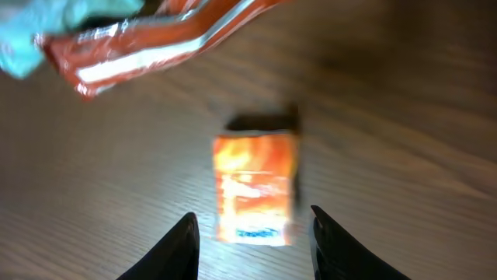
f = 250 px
the box at <256, 187> distance along gripper axis (cm): 5.1
the box at <256, 187> lateral displacement (cm; count right as positive): 0.6
